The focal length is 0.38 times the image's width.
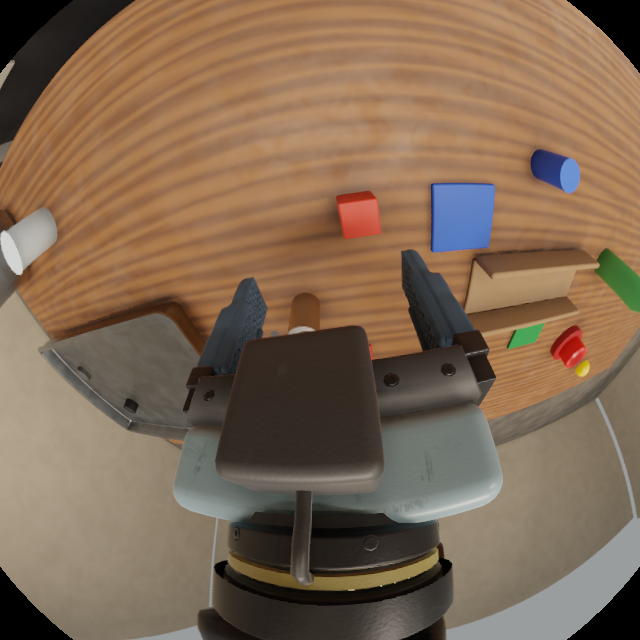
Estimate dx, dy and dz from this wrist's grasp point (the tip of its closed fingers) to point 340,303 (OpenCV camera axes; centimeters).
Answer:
(2.0, 0.5, 15.1)

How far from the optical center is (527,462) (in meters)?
3.55

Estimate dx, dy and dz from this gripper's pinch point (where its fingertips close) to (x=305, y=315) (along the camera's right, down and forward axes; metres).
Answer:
(-0.022, 0.021, 0.109)

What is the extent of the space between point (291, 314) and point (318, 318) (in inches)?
1.23

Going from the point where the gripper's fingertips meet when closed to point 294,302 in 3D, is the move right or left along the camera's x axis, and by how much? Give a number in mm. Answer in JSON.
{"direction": "left", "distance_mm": 37}

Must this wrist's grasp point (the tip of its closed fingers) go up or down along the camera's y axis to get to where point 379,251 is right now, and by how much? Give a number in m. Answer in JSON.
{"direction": "up", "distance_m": 0.050}

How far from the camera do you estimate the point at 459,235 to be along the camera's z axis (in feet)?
0.75

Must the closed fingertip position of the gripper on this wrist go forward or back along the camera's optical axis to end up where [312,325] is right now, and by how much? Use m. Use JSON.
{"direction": "forward", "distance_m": 0.102}

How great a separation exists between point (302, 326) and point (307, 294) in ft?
0.18

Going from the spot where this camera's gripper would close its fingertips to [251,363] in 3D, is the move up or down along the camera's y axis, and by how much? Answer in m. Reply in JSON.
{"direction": "down", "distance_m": 0.036}

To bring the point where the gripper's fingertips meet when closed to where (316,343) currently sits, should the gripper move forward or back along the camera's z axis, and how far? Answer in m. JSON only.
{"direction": "back", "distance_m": 0.102}

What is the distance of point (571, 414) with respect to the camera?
375.3 centimetres

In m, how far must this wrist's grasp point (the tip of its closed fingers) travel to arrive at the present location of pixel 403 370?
0.10

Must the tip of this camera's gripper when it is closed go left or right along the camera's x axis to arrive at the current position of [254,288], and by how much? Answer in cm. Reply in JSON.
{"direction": "left", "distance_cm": 4.8}

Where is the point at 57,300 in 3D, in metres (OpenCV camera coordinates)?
(-0.547, -0.041, 0.292)

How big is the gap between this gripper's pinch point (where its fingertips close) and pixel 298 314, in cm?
11.7

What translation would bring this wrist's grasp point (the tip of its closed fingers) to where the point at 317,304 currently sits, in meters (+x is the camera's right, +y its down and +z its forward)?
(-0.009, 0.007, 0.136)

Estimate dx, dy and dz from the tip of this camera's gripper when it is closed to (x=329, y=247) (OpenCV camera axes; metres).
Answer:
(0.004, -0.053, 0.099)

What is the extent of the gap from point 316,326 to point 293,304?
0.153ft

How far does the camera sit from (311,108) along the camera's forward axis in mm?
157
